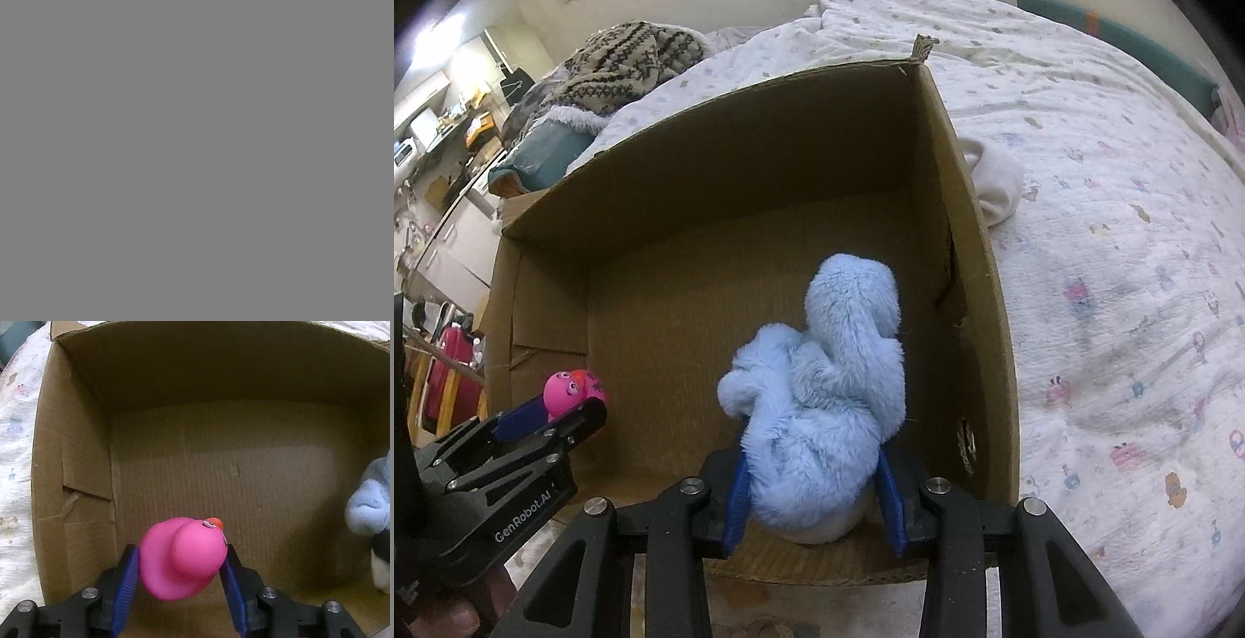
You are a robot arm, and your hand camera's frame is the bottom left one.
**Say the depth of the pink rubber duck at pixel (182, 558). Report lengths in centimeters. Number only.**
9

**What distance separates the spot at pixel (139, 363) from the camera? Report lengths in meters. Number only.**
0.13

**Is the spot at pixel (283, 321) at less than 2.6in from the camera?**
nope

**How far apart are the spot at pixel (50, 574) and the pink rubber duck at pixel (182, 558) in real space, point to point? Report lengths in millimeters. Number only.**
59

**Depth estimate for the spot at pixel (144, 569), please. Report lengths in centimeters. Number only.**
10

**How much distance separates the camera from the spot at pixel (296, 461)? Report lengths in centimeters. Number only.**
19

